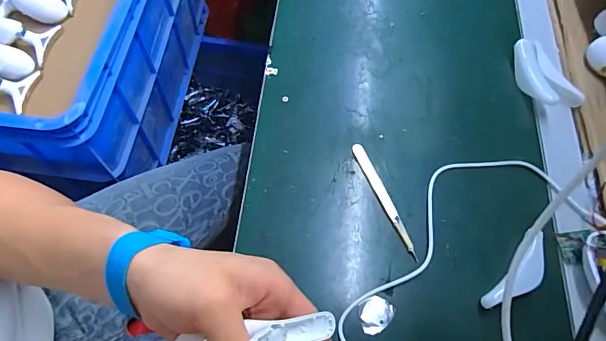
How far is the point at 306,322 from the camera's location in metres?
0.263

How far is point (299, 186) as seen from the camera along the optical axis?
40.7cm

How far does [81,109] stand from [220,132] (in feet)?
1.850

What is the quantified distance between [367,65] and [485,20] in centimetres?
16.9

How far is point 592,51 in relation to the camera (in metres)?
0.470

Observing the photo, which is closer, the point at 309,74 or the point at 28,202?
the point at 28,202

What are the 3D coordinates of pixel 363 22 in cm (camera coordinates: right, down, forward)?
(7.4, -18.0, 50.4)

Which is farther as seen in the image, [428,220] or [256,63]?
[256,63]

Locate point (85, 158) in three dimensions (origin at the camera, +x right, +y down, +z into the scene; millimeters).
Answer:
(-314, -18, 596)

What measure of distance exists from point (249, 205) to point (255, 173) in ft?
0.111

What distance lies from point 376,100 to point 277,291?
0.266 metres

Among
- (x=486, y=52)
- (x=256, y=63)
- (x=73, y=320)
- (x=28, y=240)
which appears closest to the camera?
(x=28, y=240)

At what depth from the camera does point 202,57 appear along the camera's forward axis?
3.368 feet

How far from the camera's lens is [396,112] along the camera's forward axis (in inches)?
17.60

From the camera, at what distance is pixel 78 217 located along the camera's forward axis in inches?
12.19

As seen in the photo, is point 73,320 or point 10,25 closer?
point 73,320

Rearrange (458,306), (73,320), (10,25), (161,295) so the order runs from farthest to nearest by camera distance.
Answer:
(10,25)
(73,320)
(458,306)
(161,295)

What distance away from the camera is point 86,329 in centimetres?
42.8

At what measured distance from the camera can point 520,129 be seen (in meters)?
0.446

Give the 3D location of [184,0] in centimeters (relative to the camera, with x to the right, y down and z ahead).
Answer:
(-24.8, -35.6, 86.6)

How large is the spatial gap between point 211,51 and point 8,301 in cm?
74.7

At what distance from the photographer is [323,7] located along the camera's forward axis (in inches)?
20.30

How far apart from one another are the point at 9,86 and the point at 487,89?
0.677 metres
